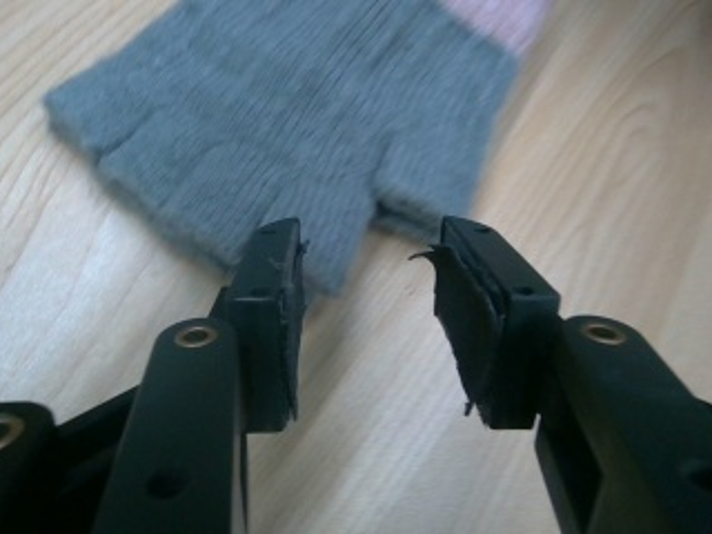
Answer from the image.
- Which is further into the scene, the spot at x=41, y=161 or the spot at x=472, y=359?
= spot at x=41, y=161
- For this image, determine the depth of the spot at x=76, y=105. Answer in millimetres. Digits only.
= 133
- How far away from the viewer does the spot at x=481, y=488 sit in millimetres? Digits only.
= 133
- Estimate how far from the lens the spot at x=270, y=448 is. Answer in millimetres. Digits only.
= 123
